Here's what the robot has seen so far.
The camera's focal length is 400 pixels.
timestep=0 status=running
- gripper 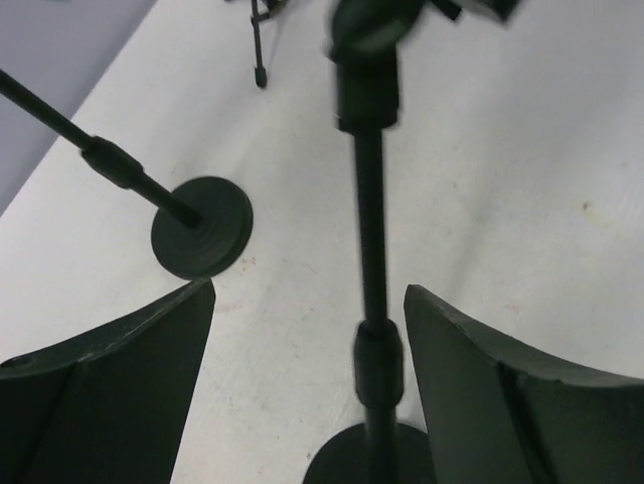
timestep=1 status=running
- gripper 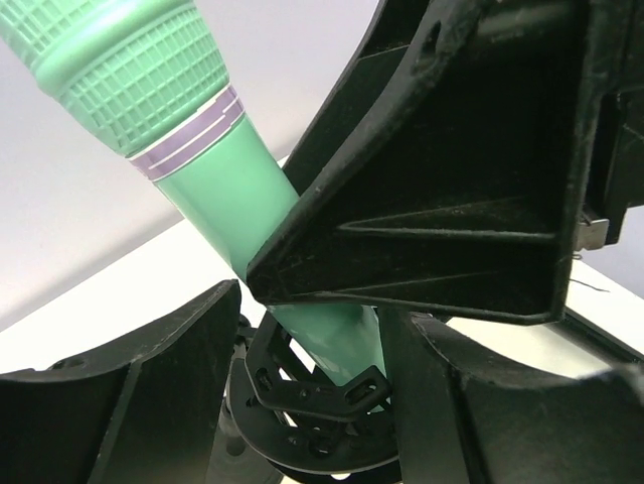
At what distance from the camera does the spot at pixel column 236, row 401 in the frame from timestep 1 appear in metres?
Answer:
0.158 m.
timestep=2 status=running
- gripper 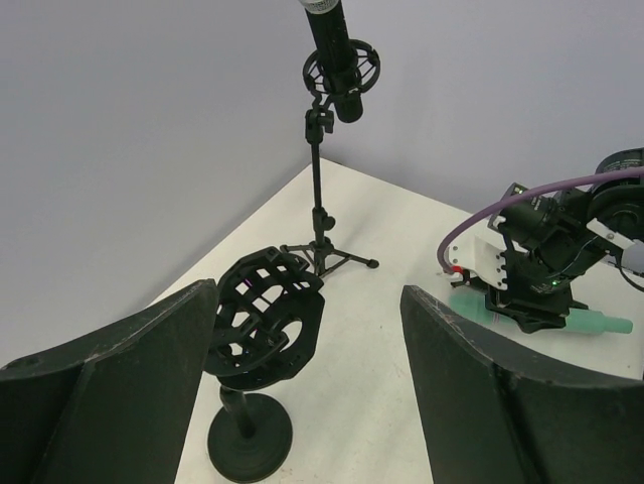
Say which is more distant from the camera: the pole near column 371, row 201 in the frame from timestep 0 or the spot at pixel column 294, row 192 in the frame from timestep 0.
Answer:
The spot at pixel column 294, row 192 in the frame from timestep 0.
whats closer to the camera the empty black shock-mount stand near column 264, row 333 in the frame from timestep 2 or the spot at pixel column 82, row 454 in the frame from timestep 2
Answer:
The spot at pixel column 82, row 454 in the frame from timestep 2.
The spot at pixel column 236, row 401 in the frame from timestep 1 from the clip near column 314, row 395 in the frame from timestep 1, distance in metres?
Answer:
0.038 m.
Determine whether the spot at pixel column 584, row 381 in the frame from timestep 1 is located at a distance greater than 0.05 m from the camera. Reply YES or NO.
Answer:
NO.
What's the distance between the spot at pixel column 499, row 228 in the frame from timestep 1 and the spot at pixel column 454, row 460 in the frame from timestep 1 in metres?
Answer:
0.046 m.
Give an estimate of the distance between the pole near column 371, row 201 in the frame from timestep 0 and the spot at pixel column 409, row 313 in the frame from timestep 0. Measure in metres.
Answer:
0.042 m.
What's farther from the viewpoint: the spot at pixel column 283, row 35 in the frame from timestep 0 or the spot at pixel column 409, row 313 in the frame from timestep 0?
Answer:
The spot at pixel column 283, row 35 in the frame from timestep 0.
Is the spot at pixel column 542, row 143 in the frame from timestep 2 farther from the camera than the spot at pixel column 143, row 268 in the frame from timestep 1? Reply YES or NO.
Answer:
YES.
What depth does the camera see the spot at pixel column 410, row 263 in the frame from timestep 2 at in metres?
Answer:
0.715 m.
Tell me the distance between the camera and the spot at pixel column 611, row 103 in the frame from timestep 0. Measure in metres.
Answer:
0.332 m.
